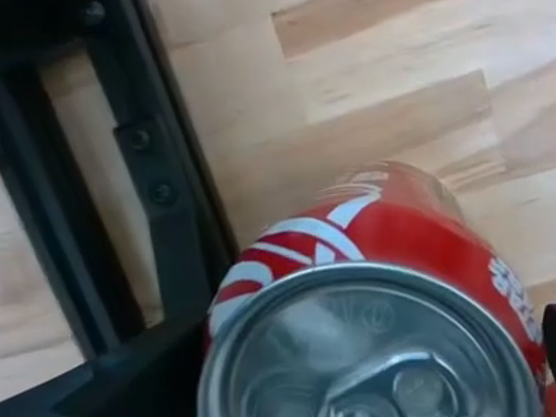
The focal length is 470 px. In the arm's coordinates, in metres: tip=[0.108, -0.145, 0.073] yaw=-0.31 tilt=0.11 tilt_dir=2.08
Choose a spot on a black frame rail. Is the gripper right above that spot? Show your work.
Black frame rail: at (47, 193)
Where the gripper would land: (384, 322)
Offset right in the picture ~ -0.132 m
Offset up in the picture ~ 0.016 m
Picture right, in the arm's axes = (cos(yaw), sin(yaw)) = (cos(-0.31), sin(-0.31)) = (0.952, -0.305)
Picture up, in the arm's axes = (-sin(yaw), cos(yaw)) = (0.305, 0.952)
Move = offset right * picture right + offset up * picture up = -0.132 * (0.952, -0.305) + 0.016 * (0.305, 0.952) = (-0.121, 0.055) m
Goal = tip + move = (0.108, -0.145) + (-0.121, 0.055) = (-0.013, -0.090) m
Length of the move = sqrt((-0.121)**2 + 0.055**2) = 0.133 m
Lined up (within 0.02 m)? 0.133 >= 0.02, so no
